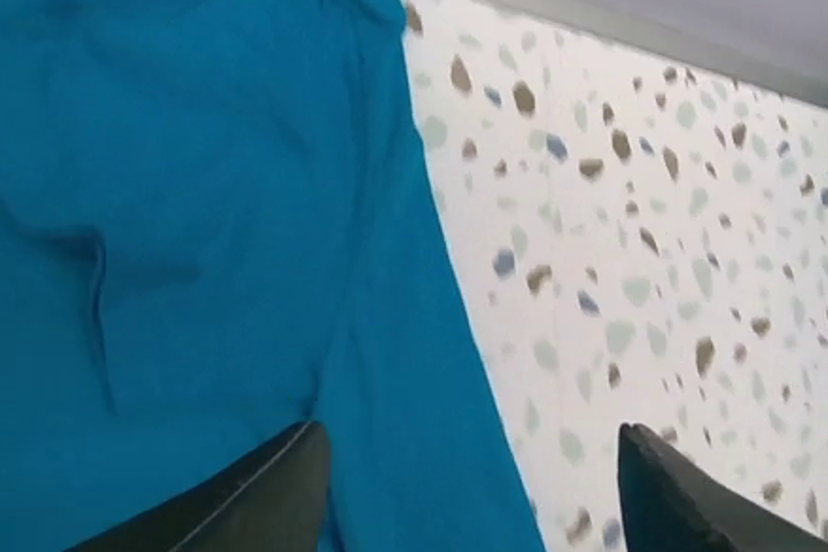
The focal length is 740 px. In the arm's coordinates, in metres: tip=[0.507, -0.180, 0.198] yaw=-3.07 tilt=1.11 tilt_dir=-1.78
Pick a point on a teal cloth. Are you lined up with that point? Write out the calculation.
Teal cloth: pixel (169, 254)
Spot straight below the gripper: (272, 450)
Offset right in the picture ≈ -0.045 m
Offset up in the picture ≈ 0.075 m
Picture right, in the arm's axes = (cos(yaw), sin(yaw)) = (cos(-3.07), sin(-3.07)) = (-0.997, -0.072)
Picture up, in the arm's axes = (-sin(yaw), cos(yaw)) = (0.072, -0.997)
Move = offset right × picture right + offset up × picture up = -0.045 × (-0.997, -0.072) + 0.075 × (0.072, -0.997) = (0.050, -0.072) m
Goal = tip + move = (0.507, -0.180) + (0.050, -0.072) = (0.557, -0.252) m
Length of the move = √(0.050² + (-0.072)²) = 0.088 m
Lined up (within 0.02 m)? 0.088 ≥ 0.02, so no
